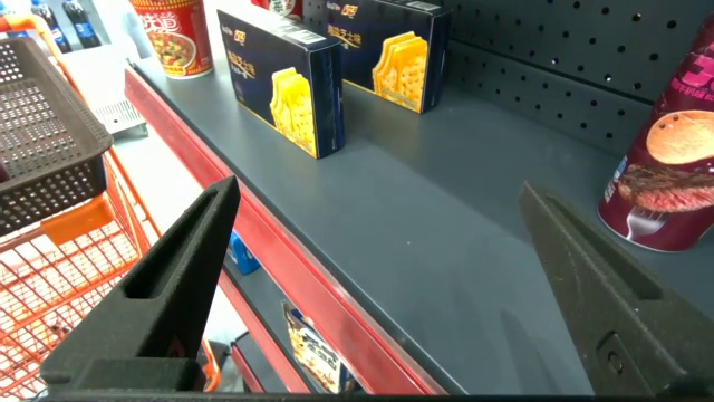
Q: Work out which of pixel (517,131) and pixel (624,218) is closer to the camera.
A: pixel (624,218)
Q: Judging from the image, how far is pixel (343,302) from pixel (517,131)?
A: 248 mm
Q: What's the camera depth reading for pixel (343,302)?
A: 238 mm
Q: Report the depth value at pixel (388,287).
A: 238 mm
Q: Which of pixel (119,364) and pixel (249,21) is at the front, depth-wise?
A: pixel (119,364)
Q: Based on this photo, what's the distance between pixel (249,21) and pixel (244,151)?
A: 124 mm
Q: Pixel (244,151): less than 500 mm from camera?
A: yes
